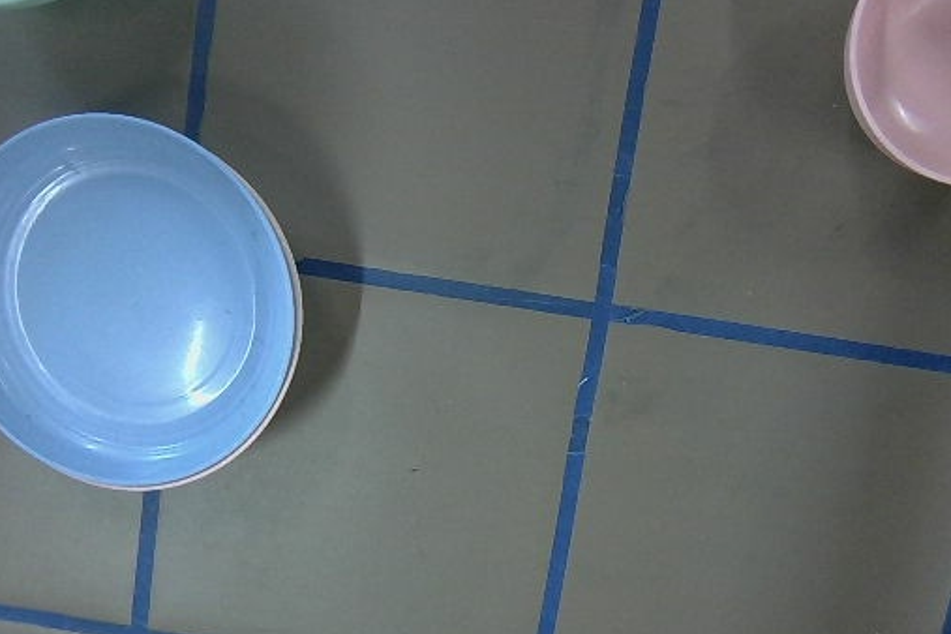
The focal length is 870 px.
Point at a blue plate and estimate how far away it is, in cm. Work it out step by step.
Location: (117, 280)
Edge pixels: (21, 445), (214, 156)
Span in the image = √((214 - 21)² + (445 - 156)²) = 348 px
Real span ≈ 20.0 cm
Depth = focal length · real span / span in the image = 870 · 20.0 / 348 = 50.0 cm
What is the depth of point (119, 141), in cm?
46.5
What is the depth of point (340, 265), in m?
0.50
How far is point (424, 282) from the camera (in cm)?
50.5
